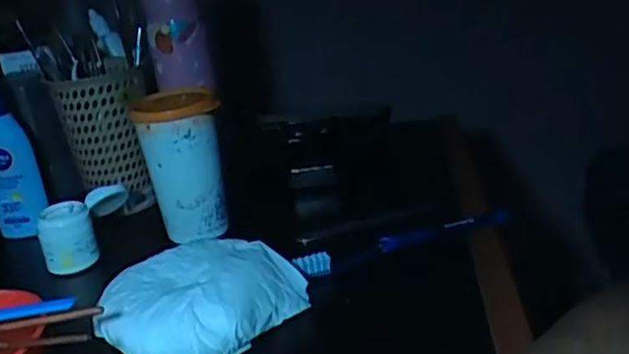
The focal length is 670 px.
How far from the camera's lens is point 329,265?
1.659ft

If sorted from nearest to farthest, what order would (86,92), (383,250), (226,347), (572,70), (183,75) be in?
(226,347) < (383,250) < (86,92) < (183,75) < (572,70)

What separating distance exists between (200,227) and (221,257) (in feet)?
0.380

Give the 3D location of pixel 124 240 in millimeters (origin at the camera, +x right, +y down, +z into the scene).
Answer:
(-179, 60, 631)

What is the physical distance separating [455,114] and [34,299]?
0.682 meters

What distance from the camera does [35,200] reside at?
0.635 meters

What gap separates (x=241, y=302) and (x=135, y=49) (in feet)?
1.109

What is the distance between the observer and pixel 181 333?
0.414m

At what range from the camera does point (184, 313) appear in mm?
420

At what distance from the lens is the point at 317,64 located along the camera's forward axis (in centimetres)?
92.7

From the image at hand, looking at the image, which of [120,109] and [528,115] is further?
[528,115]

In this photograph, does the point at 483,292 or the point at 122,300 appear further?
the point at 483,292

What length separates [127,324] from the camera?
42.9 cm

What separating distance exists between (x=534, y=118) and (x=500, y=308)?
2.120ft

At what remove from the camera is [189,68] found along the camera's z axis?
68.4 cm

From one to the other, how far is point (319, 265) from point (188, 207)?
140 mm

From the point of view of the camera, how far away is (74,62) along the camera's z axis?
0.670m

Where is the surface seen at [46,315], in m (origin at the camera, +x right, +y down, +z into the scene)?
(-0.161, 0.083, 0.405)

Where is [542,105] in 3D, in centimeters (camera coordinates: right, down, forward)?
(36.1, -11.3, 106.4)

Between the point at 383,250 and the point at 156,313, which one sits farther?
the point at 383,250

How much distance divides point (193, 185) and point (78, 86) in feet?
0.484

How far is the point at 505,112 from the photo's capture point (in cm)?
103.1

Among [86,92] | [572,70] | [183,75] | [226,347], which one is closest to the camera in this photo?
[226,347]
